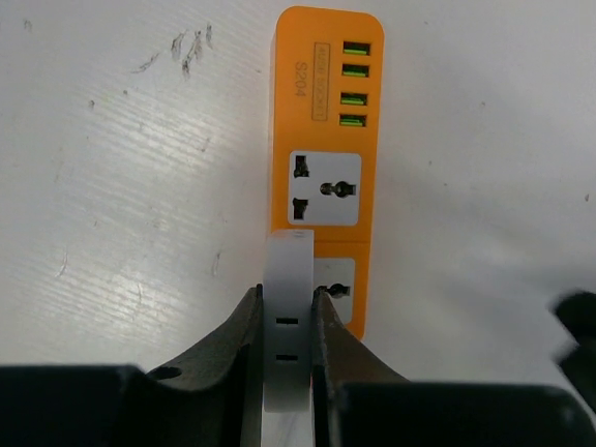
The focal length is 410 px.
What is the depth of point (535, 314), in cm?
25.6
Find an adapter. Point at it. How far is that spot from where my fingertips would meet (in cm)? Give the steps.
Where the fingertips would meet: at (292, 299), depth ~ 14.9 cm
Adapter: at (327, 51), depth ~ 17.7 cm
Ahead = object depth - fingertip depth = 17.7 - 14.9 = 2.8 cm
Right of the fingertips ~ 1.4 cm
Down from the fingertips ~ -10.6 cm
Distance = sqrt(ahead**2 + right**2 + down**2) = sqrt(2.8**2 + 1.4**2 + (-10.6)**2) = 11.1 cm
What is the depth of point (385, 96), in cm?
21.5
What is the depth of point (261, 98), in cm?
20.5
